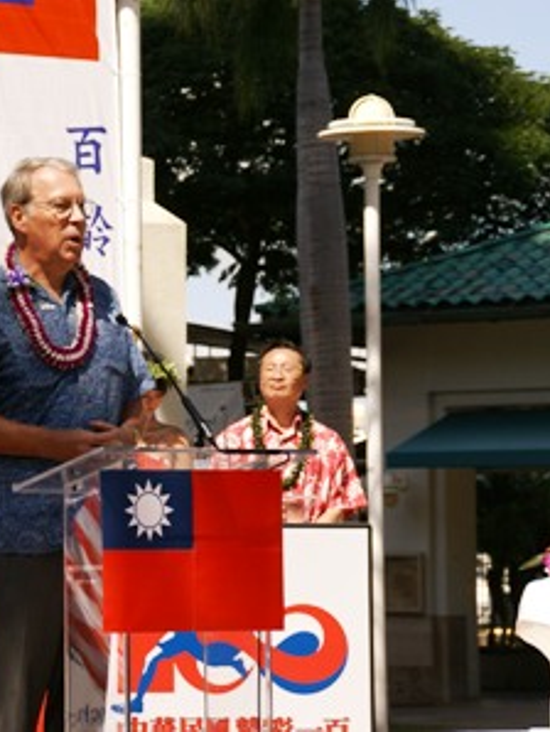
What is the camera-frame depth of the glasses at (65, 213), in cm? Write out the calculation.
Opposite edges: (28, 205), (93, 211)
Actual size across the view ≈ 15.1 cm
Size in the image = √((93 − 28)² + (211 − 205)²) = 65 px
Focal length ≈ 3410 px
Depth = focal length × actual size / size in the image = 3410 × 15.1 / 65 = 792.2 cm
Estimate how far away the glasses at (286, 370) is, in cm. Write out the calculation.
Opposite edges: (260, 370), (306, 370)
Actual size across the view ≈ 16.3 cm
Size in the image = 306 − 260 = 46 px
Depth = focal length × actual size / size in the image = 3410 × 16.3 / 46 = 1208.3 cm
